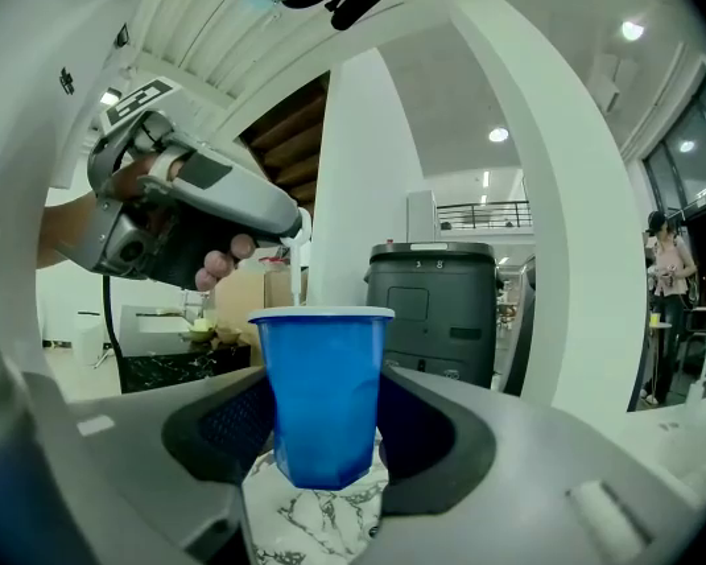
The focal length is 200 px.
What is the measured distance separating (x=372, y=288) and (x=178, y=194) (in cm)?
82.4

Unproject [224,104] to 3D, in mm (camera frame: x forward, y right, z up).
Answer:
(1323, -1258, 1808)

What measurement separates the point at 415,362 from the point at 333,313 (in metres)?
0.804

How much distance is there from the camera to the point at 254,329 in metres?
0.810

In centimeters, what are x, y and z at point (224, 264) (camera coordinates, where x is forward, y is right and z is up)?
(12.5, -9.2, 1.2)

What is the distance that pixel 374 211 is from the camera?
122.6 cm

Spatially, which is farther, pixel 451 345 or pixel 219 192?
pixel 451 345

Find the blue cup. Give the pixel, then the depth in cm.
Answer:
[323, 392], 7.7 cm

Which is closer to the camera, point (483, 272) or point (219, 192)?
point (219, 192)

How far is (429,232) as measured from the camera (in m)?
1.947

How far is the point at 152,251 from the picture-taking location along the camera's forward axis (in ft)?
0.348

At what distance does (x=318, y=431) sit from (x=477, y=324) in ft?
2.594

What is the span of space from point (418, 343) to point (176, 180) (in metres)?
0.834

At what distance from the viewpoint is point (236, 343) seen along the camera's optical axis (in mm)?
761

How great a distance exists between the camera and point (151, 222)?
0.102 metres

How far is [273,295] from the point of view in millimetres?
798

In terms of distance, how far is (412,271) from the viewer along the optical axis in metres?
0.785

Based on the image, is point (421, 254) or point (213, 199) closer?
point (213, 199)
